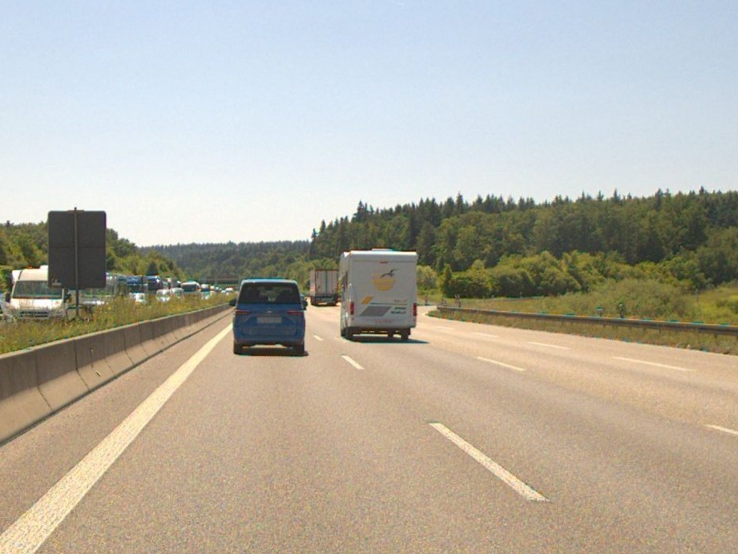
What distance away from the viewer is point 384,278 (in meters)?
43.2

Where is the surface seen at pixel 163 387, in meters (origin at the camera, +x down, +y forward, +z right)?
(1.64, 20.01, -3.21)

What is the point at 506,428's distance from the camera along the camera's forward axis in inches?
577

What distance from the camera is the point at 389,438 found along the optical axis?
44.3ft

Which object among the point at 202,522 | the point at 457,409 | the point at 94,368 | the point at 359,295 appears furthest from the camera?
the point at 359,295

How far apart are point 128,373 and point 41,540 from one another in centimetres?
1559

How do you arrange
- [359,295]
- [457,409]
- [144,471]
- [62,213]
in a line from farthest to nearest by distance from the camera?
1. [359,295]
2. [62,213]
3. [457,409]
4. [144,471]

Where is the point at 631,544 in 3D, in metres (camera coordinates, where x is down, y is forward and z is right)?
(1.54, 7.89, 1.58)

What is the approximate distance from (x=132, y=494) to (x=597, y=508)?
11.1 ft

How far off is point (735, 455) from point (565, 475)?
8.12 feet

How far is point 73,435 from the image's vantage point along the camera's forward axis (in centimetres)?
1325

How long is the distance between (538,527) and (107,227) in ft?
68.1

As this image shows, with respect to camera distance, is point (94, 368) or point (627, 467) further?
point (94, 368)

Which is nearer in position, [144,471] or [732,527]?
[732,527]

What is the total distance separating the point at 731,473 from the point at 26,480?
19.5 feet

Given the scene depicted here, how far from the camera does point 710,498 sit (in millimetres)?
9834

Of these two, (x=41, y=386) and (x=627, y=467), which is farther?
(x=41, y=386)

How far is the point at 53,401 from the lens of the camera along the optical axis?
52.7 ft

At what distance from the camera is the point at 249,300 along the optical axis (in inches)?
1250

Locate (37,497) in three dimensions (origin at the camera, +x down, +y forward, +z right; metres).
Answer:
(1.52, 9.26, -2.41)

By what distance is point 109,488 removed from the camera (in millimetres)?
9828

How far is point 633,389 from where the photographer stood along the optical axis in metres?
21.1

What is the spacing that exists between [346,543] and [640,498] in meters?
2.95
